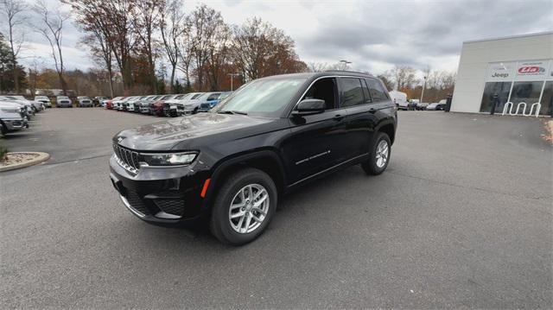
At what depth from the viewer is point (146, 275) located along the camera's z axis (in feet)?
7.42

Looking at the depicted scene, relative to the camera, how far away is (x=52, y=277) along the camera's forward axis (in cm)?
223

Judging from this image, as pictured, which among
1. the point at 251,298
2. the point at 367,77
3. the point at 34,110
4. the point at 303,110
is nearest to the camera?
the point at 251,298

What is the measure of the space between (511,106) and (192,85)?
44.8m

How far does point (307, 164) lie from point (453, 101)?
24448 mm

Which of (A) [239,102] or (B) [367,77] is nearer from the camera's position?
(A) [239,102]

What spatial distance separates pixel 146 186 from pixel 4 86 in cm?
6522

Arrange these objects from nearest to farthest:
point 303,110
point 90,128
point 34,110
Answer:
point 303,110 → point 90,128 → point 34,110

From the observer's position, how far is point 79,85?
214 feet

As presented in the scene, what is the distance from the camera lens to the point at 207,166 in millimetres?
2246

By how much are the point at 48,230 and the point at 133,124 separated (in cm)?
1212

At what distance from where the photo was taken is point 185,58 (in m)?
38.9

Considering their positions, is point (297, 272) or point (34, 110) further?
point (34, 110)

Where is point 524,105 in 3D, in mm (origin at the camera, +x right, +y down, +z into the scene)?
(18220, -3612, 18328)

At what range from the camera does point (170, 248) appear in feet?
8.68

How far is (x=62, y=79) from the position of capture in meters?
44.4

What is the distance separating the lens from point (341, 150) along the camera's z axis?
12.4ft

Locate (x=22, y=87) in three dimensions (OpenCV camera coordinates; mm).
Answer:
(-49506, -13157, 48781)

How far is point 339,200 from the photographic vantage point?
148 inches

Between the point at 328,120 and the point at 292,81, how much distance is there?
0.74 m

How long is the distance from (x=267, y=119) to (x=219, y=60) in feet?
140

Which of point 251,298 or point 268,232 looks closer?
point 251,298

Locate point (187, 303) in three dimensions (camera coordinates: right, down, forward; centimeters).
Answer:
(-70, 117, 196)
